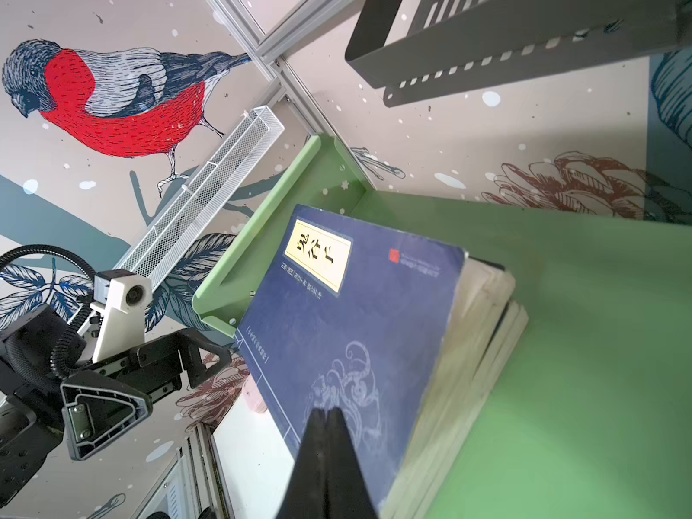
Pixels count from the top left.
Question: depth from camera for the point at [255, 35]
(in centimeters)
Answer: Maybe 55.9 cm.

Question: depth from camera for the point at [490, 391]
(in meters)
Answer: 0.156 m.

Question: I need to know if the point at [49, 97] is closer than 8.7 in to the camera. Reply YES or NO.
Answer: NO

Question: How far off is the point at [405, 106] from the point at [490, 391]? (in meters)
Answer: Approximately 0.474 m.

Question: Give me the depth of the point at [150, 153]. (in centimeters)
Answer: It's about 53.6 cm away.

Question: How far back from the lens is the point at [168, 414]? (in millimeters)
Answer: Estimated at 682 mm.

